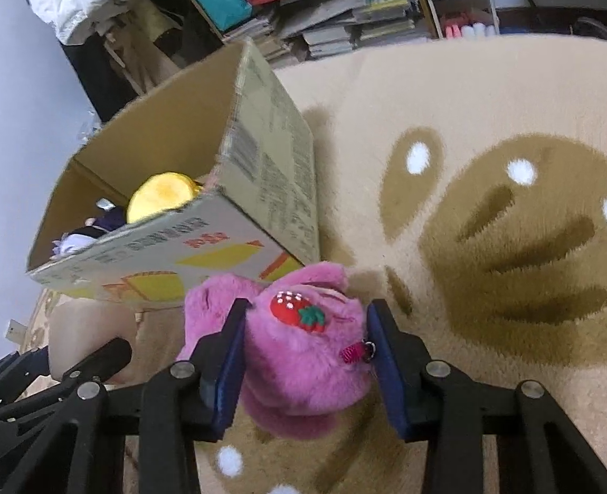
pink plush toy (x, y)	(x=301, y=349)
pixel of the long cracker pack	Not in this picture.
